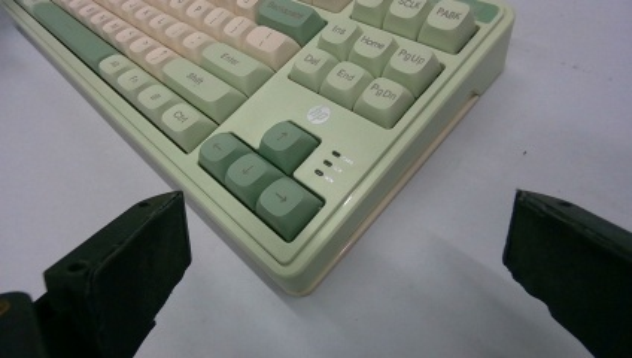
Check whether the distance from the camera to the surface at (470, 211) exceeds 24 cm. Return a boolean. False
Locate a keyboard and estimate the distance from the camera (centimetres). (298, 112), 14 cm
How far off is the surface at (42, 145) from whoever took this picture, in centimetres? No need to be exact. Approx. 20 cm.
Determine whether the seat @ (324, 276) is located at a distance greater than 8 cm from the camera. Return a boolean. Not found.
